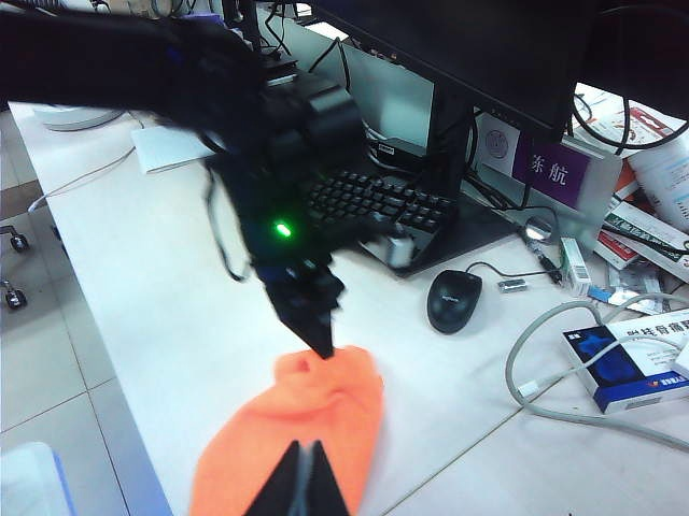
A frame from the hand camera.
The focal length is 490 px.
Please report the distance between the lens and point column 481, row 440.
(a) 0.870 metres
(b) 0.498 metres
b
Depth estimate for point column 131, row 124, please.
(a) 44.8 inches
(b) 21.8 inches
a
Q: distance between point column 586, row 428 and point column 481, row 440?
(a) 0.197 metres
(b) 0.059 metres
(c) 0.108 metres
c
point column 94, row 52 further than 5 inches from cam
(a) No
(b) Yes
b
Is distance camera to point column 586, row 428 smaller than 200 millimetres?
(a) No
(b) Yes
a
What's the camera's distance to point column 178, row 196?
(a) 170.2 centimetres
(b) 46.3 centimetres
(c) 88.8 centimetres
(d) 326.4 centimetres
c
